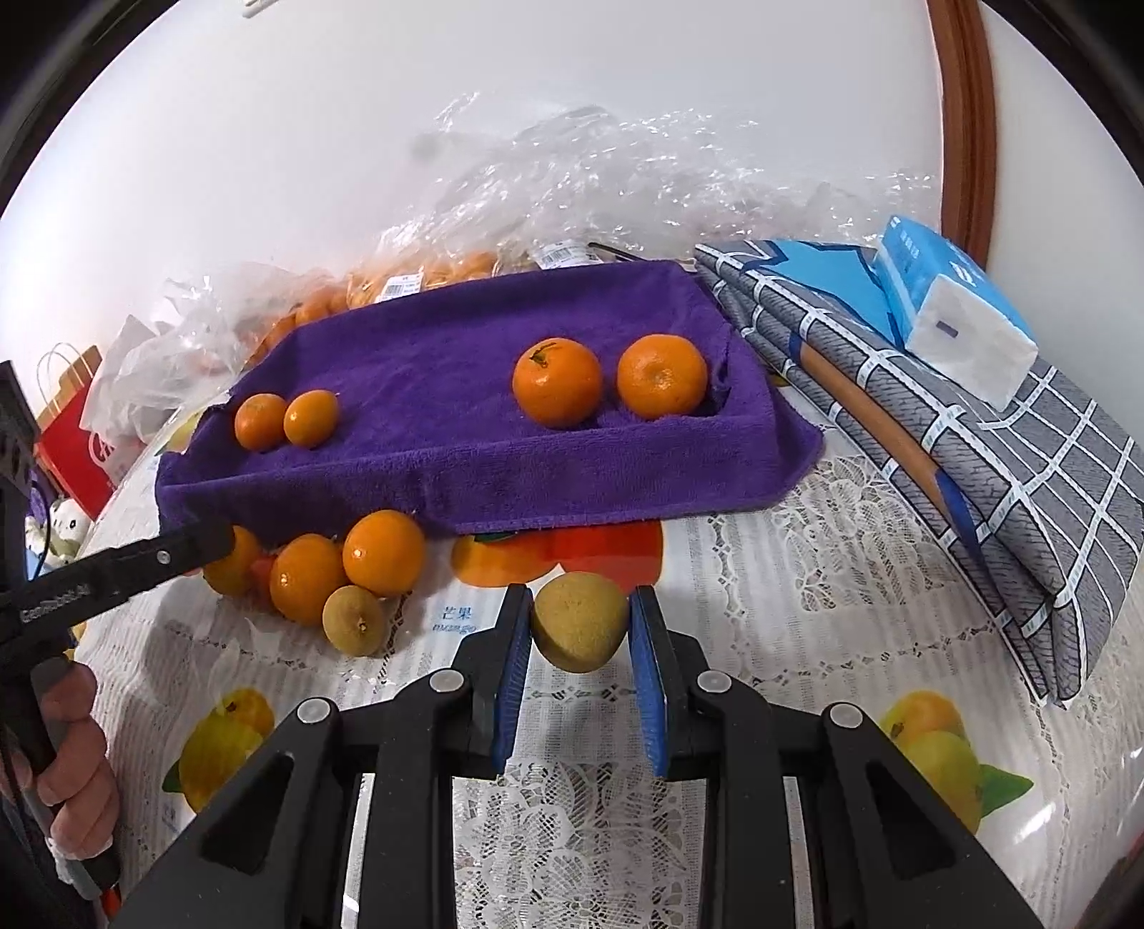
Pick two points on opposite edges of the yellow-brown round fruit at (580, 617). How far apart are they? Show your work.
True size ~ 2.6 cm
Opposite edges: (574, 673), (586, 572)
Apparent size = sqrt((586 - 574)**2 + (673 - 572)**2) = 102 px
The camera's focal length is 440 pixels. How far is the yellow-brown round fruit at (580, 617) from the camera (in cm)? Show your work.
Depth = focal length * true size / apparent size = 440 * 2.6 / 102 = 11.2 cm
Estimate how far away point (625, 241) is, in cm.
33.1
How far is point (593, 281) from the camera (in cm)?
30.0
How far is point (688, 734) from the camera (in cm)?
6.5
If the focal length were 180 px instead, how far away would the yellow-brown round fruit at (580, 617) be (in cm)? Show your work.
Depth = focal length * true size / apparent size = 180 * 2.6 / 102 = 4.6 cm
